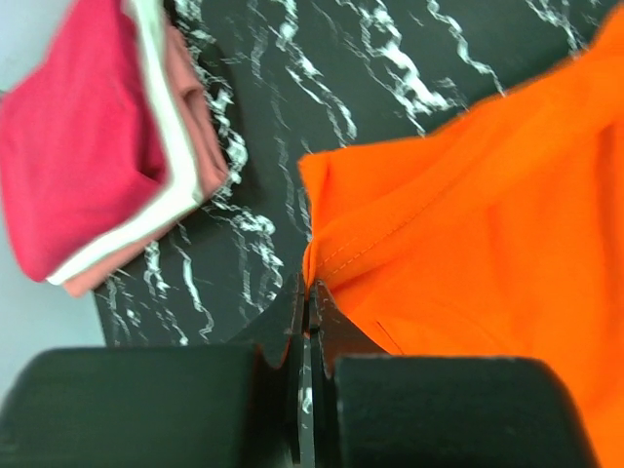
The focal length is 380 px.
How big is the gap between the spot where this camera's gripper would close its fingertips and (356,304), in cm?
9.2

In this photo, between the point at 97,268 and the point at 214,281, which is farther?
the point at 97,268

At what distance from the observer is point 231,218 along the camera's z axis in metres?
0.333

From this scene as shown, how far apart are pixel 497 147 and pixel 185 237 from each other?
273 mm

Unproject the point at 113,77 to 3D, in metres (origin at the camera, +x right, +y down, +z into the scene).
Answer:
(-0.157, -0.126, 0.296)

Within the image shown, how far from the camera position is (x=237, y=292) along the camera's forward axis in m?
0.327

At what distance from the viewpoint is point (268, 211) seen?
0.314 meters

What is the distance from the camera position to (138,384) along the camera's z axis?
3.3 centimetres

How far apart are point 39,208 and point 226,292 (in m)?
0.181

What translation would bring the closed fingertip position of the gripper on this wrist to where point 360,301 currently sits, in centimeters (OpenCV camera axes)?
(3.1, 2.0, 8.5)

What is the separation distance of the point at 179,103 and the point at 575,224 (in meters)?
0.304

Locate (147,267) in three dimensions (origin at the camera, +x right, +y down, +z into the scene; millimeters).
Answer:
(-168, 30, 383)

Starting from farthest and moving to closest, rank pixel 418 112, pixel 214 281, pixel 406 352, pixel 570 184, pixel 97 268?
pixel 97 268 > pixel 214 281 > pixel 418 112 > pixel 406 352 > pixel 570 184

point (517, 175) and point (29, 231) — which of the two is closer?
point (517, 175)

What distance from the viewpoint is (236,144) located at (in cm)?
33.3

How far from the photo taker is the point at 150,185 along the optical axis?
284 mm

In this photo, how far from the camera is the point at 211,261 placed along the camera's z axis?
342mm

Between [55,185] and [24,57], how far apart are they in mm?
254

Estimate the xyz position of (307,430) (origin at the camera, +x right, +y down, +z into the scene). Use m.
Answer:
(-0.002, 0.059, 0.116)

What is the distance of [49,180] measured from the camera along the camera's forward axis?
32.7 cm

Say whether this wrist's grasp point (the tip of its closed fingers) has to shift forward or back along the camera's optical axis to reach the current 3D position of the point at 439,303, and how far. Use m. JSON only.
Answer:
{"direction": "forward", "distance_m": 0.076}

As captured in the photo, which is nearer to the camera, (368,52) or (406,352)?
(406,352)

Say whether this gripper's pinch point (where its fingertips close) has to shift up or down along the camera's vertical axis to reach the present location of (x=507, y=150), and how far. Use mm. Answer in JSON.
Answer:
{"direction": "up", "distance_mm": 66}

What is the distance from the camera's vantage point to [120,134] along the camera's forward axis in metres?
0.289

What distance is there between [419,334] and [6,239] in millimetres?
460

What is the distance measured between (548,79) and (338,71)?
5.64 inches

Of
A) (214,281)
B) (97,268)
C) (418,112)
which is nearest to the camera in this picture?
(418,112)
